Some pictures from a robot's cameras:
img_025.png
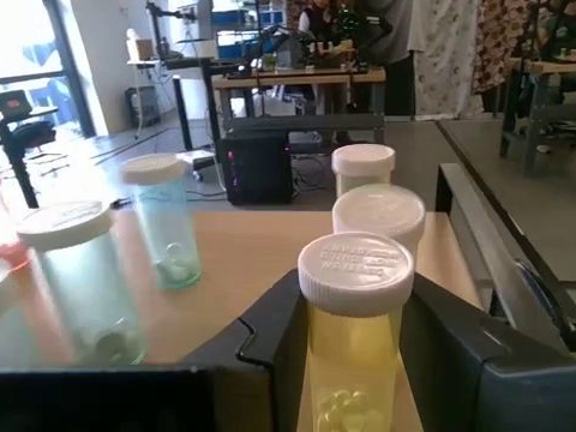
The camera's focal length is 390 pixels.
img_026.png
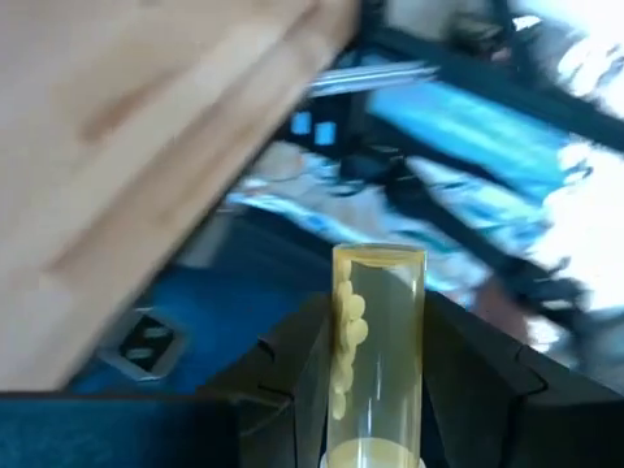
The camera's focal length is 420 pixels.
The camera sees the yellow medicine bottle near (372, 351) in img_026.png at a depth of 0.10 m.
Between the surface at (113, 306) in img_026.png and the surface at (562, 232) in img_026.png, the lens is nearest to the surface at (113, 306) in img_026.png.
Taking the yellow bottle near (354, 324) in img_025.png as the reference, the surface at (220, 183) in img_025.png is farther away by 3.16 m.
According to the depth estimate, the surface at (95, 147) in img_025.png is 4.50 m from the camera.
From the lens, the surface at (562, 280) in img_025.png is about 1.74 m away.
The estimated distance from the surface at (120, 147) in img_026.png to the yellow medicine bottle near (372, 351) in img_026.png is 0.21 m.
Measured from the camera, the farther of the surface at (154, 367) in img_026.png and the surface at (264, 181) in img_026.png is the surface at (264, 181) in img_026.png.
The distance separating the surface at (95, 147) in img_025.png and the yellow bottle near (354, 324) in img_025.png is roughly 4.98 m.
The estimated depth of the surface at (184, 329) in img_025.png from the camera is 0.17 m.
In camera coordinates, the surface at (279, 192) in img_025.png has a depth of 2.80 m.
